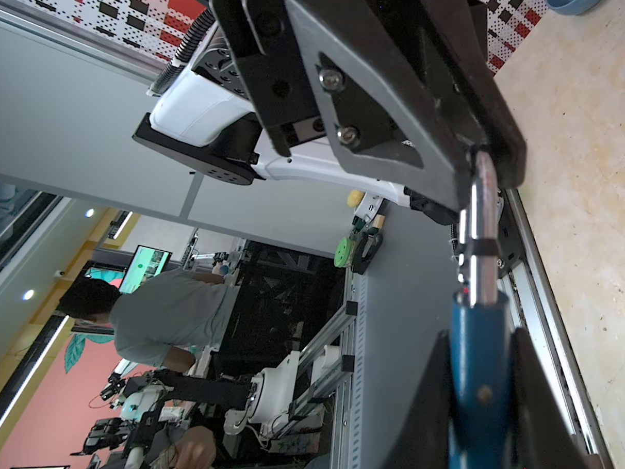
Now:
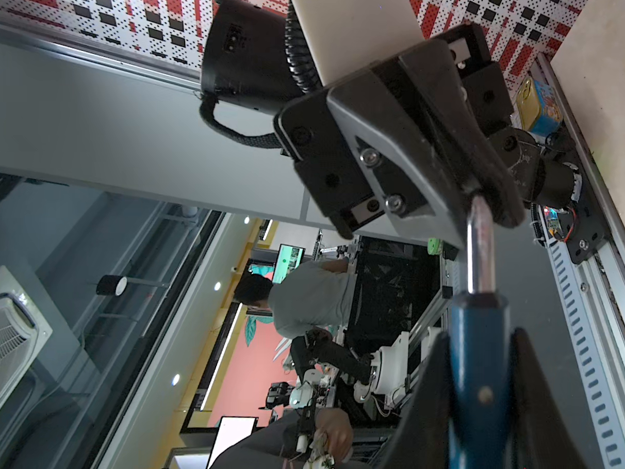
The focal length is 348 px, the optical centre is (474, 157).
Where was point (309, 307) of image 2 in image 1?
[168, 323]
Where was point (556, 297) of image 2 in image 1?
hidden
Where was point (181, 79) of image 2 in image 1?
[40, 27]
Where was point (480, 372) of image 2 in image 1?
moved
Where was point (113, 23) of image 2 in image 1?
out of view
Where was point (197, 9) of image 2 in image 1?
out of view
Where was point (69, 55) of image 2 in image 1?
out of view
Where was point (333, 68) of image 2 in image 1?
moved
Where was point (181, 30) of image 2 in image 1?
out of view
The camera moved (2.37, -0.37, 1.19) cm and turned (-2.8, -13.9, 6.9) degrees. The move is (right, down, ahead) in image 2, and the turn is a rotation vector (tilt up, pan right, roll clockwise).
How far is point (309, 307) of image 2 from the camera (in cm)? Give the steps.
In image 1: (168, 323)
Lens distortion: small, but non-square pixels can throw off triangulation
Depth by eye ≈ 233.0 cm
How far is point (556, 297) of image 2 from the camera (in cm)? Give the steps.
In image 1: hidden, so can't triangulate
Depth by eye ≈ 48.5 cm
